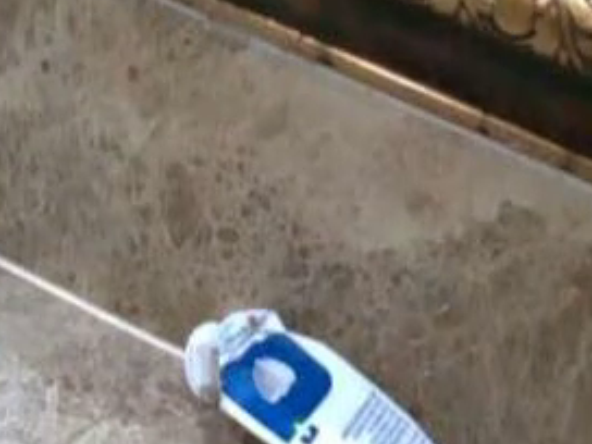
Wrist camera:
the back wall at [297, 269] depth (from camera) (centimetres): Back wall not visible.
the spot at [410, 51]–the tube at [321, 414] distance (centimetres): 11.7
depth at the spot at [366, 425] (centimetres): 29.2
